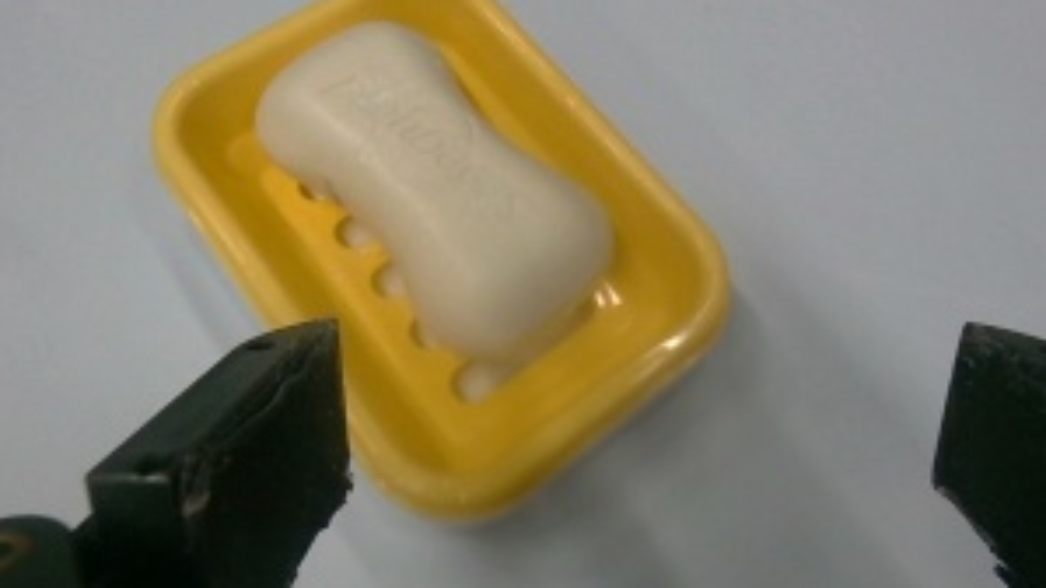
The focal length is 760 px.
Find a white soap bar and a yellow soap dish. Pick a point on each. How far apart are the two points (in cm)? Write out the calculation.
White soap bar: at (491, 232), depth ≈ 16.6 cm
Yellow soap dish: at (456, 449), depth ≈ 17.5 cm
Difference in the image plane ≈ 4.9 cm
Depth difference = 17.5 − 16.6 = 0.9 cm
Total distance = √(difference in the image plane² + depth difference²) = √(4.9² + 0.9²) = 5.0 cm
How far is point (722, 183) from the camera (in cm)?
22.5
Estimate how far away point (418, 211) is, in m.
0.168
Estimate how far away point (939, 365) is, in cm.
21.0
